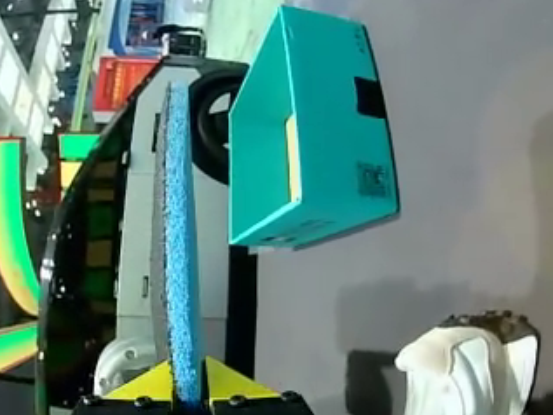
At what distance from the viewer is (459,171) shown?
356mm

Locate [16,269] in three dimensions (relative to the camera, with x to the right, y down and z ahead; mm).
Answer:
(-4914, 1171, 5742)

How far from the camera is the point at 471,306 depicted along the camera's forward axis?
1.058 feet

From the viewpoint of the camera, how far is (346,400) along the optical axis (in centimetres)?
51.1

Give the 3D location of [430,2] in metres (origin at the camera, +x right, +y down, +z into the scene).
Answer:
(0.201, -0.245, 0.375)

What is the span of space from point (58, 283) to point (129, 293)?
1.930 feet

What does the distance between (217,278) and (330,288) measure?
2.178 meters

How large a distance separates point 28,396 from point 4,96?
6.237 m

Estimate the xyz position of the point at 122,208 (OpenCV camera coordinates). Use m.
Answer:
(-1.144, -0.001, 2.606)

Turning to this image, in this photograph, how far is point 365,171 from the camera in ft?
1.478

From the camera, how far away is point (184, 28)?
630.9 centimetres

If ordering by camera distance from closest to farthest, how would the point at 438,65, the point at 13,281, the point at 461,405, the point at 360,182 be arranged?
1. the point at 461,405
2. the point at 438,65
3. the point at 360,182
4. the point at 13,281

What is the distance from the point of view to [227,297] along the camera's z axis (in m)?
2.689

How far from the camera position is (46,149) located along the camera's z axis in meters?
6.553

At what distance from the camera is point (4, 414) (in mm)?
4584

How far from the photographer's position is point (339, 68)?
0.481 meters

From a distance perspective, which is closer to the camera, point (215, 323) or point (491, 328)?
point (491, 328)

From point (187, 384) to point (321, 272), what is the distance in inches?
22.84

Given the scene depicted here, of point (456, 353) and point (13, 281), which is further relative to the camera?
point (13, 281)

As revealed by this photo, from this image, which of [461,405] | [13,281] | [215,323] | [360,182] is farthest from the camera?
[13,281]

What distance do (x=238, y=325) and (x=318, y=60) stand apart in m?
2.470

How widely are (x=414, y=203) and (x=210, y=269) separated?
7.878 ft

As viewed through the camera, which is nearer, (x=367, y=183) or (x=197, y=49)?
(x=367, y=183)
